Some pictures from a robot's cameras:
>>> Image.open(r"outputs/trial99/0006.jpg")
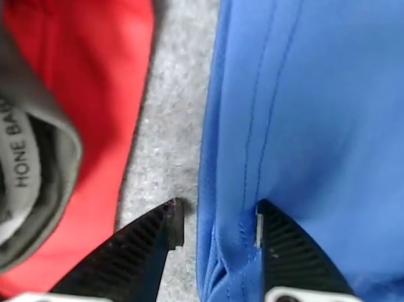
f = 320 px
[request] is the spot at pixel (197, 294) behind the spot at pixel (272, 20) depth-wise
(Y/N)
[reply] Y.
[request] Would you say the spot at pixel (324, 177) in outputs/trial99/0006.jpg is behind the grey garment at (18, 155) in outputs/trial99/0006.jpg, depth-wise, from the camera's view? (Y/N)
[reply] Y.
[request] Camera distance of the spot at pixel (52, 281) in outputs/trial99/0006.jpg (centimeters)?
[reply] Around 13.8 cm.
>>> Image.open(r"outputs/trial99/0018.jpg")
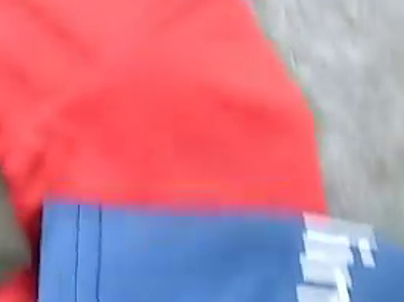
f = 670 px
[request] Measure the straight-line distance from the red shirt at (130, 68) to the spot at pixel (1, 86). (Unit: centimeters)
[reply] Around 4.0 cm.
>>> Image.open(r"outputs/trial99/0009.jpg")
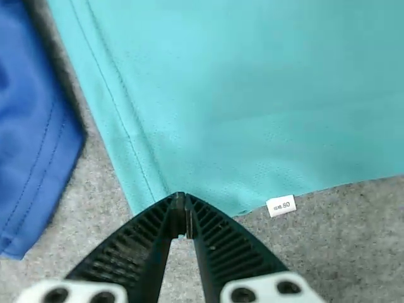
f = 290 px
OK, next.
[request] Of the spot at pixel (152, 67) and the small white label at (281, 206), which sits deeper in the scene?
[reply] The small white label at (281, 206).
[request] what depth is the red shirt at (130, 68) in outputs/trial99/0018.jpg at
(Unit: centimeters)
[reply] Around 20.4 cm.
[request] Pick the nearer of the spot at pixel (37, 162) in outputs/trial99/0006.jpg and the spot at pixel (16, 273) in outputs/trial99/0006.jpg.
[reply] The spot at pixel (37, 162) in outputs/trial99/0006.jpg.
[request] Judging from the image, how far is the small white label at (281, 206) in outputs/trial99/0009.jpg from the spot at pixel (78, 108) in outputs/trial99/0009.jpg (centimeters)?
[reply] Around 11.7 cm.
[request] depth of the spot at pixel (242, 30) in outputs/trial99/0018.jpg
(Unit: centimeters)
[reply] Around 21.1 cm.
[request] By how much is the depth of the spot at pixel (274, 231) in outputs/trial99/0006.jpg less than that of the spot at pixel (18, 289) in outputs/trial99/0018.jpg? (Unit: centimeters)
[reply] 8.5 cm.
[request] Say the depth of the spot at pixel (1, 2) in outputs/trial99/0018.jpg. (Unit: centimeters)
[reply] Around 20.1 cm.
